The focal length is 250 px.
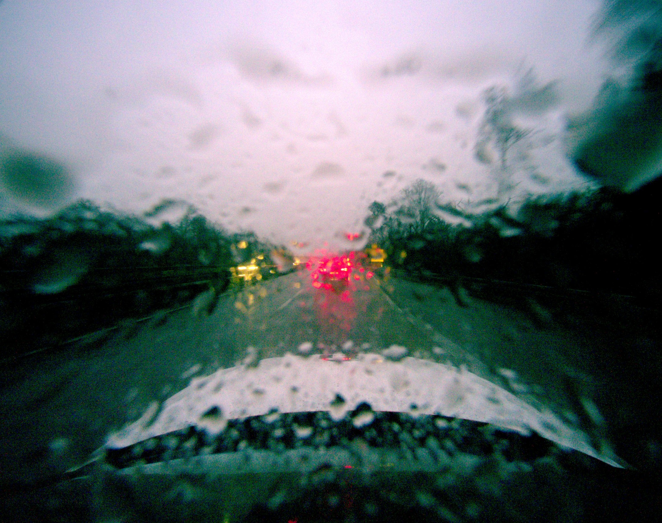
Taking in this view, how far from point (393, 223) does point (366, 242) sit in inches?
234

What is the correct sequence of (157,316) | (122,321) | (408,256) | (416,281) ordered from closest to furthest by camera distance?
(122,321) → (157,316) → (416,281) → (408,256)

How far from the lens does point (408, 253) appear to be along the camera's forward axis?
44027 millimetres

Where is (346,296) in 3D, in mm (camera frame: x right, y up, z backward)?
(598, -2053, -14102)

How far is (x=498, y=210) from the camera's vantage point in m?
26.5

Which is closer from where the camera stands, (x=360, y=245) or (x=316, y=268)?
(x=316, y=268)

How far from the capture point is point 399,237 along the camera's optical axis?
146 feet

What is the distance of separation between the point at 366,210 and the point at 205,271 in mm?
34225

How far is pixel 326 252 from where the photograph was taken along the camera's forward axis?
14392 millimetres

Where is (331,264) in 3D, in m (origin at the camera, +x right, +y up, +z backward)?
(-0.22, -0.23, -14.20)

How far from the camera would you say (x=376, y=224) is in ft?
147

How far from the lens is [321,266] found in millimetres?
14187

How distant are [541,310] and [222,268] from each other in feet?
55.3

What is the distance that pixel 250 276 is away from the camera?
73.9ft

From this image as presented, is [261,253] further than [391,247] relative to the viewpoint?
No

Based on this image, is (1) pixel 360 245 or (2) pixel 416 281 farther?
(1) pixel 360 245

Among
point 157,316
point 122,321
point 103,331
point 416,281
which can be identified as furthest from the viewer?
point 416,281

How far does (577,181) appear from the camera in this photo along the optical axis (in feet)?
35.2

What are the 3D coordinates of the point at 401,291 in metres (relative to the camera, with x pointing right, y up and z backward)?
(11.73, -5.48, -44.01)

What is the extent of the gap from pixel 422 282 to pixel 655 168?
11.1 meters

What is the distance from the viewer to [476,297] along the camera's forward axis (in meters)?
10.3

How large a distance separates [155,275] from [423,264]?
89.0 feet

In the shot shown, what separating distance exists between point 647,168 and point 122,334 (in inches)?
715
